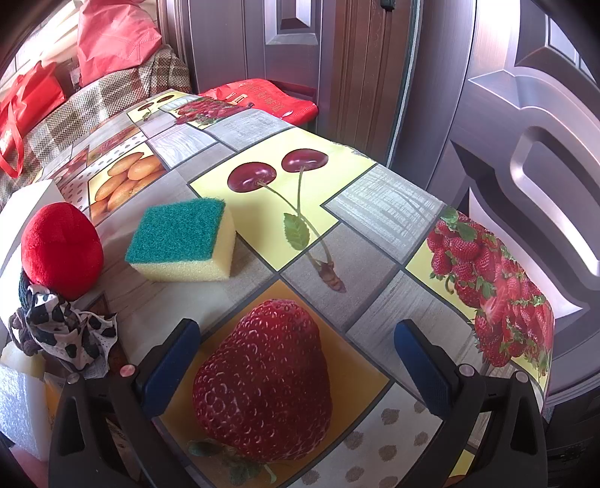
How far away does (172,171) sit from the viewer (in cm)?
18.7

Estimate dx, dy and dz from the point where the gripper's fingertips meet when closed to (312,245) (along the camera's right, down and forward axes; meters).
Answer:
(0.008, -0.042, 0.007)

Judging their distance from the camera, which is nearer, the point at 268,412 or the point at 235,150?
the point at 268,412

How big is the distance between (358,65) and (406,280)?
0.944 feet

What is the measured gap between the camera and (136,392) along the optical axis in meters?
0.052

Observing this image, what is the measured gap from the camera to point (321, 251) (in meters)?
0.133

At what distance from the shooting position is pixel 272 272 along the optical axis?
0.127 m

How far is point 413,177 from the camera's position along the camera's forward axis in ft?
1.294

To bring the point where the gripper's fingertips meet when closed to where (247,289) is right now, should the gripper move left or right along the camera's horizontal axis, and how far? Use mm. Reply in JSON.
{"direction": "left", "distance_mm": 28}

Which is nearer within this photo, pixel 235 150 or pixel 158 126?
pixel 235 150

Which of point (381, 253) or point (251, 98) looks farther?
point (251, 98)

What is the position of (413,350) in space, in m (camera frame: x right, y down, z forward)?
(0.049, 0.041, 0.083)

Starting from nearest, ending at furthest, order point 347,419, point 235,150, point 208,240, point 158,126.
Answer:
point 347,419
point 208,240
point 235,150
point 158,126

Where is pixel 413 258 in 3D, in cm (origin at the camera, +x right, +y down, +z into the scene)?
(7.1, 0.2, 12.8)

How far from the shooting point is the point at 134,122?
292 millimetres

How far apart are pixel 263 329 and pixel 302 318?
2.0 centimetres

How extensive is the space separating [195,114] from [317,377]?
13.55 inches

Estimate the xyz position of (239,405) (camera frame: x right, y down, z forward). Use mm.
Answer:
(-26, 69, 86)

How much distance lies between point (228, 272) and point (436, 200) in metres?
0.156

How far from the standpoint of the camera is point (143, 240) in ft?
0.359

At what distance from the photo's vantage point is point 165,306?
0.114 m

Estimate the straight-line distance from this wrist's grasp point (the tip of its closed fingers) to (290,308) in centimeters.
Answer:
1.9

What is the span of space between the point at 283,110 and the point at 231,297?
528mm

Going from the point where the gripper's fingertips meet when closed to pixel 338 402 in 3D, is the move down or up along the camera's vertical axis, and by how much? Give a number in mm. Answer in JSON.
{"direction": "down", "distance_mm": 30}

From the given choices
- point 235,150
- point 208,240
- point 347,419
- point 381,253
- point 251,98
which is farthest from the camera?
point 251,98

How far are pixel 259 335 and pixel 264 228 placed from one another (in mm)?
68

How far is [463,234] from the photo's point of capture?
133 mm
